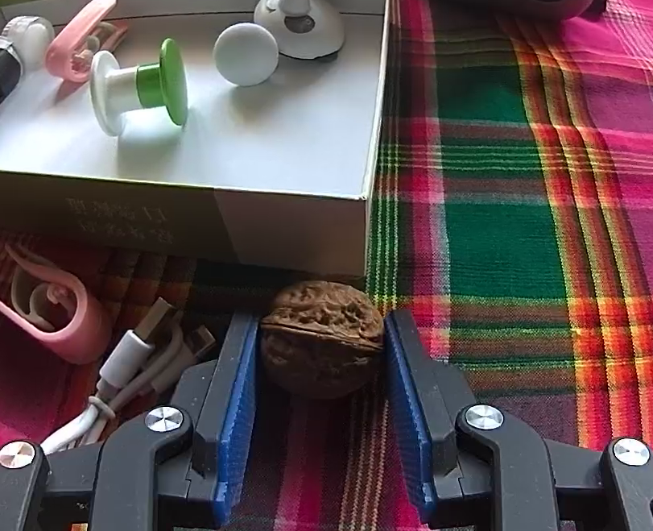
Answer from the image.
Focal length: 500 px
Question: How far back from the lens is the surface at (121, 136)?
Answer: 17.9 centimeters

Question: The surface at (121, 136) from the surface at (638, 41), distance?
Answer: 26.0 centimeters

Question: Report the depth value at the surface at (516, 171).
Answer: 16.2 centimeters

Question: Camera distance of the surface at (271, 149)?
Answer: 17.0 centimeters

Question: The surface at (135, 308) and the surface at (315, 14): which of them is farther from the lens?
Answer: the surface at (315, 14)

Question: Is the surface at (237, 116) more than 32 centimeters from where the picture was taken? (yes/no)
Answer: no

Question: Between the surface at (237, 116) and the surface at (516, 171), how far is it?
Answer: 10.5 centimeters

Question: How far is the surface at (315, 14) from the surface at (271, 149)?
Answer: 6.7 centimeters

